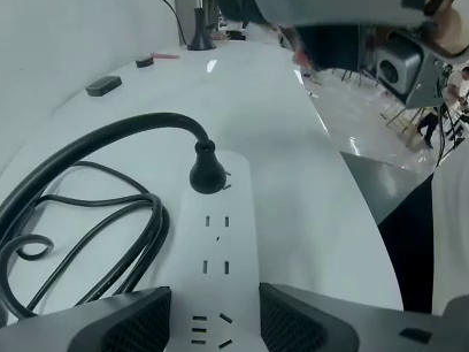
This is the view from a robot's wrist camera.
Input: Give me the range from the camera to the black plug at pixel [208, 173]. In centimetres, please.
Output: 13.0 cm.
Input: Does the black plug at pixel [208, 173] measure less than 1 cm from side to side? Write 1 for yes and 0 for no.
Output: 0
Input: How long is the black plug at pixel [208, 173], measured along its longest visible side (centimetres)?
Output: 3.8 cm.
